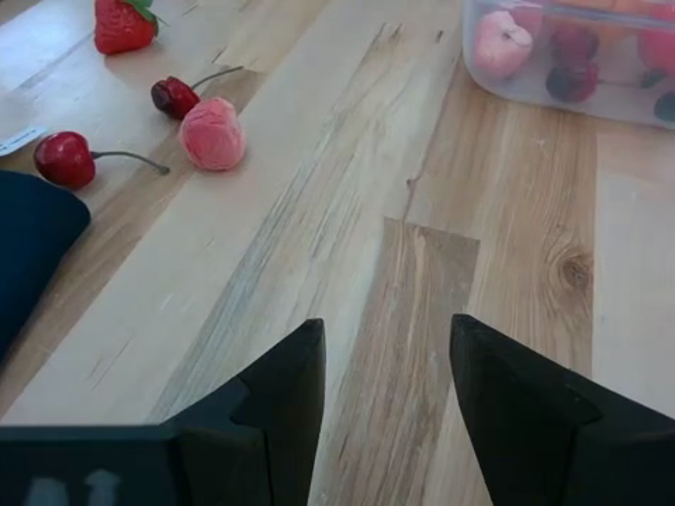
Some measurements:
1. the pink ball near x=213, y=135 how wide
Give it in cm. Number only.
2.6
